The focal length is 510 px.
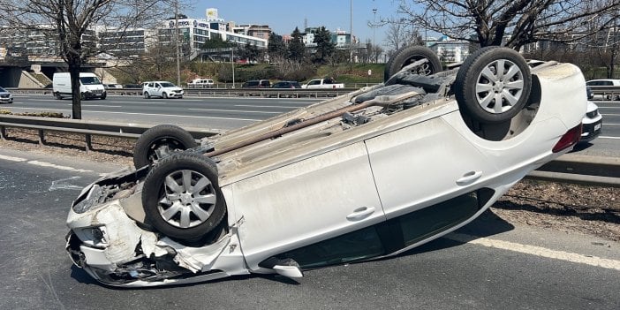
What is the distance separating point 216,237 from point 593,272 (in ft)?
9.67

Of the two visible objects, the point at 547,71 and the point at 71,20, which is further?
the point at 71,20

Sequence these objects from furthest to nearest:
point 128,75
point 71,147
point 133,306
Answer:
point 128,75 > point 71,147 > point 133,306

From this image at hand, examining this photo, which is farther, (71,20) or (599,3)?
(71,20)

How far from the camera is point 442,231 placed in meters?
4.09

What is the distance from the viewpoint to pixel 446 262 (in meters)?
4.21

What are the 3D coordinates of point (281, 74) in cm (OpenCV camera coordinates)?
(-419, -1172, 7381)

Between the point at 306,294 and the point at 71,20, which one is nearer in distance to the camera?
the point at 306,294

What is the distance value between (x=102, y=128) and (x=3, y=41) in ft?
15.9

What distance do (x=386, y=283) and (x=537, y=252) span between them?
1494mm

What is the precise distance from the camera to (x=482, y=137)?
3.97 m

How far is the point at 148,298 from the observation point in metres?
3.77

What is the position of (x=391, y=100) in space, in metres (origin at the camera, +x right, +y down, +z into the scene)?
(0.71, -0.48, 4.39)

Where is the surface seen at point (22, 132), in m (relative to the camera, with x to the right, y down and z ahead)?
(-8.06, -0.64, 14.19)

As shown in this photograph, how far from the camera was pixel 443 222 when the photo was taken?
4.05m

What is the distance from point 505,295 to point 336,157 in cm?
156

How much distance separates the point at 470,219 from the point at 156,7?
1079 cm

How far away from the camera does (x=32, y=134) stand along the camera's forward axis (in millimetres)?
13711

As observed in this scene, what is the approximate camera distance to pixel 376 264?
165 inches

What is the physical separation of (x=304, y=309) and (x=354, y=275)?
2.04 feet

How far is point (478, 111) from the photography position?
3773 millimetres

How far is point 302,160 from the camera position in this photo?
12.0 feet

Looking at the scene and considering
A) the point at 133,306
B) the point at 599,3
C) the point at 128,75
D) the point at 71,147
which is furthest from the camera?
the point at 128,75
